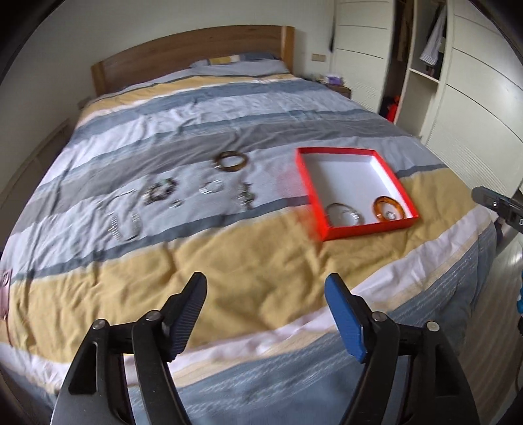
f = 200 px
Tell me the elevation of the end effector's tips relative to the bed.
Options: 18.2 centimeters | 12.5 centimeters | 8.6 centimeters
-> 12.5 centimeters
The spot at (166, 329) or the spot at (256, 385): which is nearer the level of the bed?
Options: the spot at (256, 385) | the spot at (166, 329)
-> the spot at (256, 385)
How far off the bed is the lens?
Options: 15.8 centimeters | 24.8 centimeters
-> 24.8 centimeters
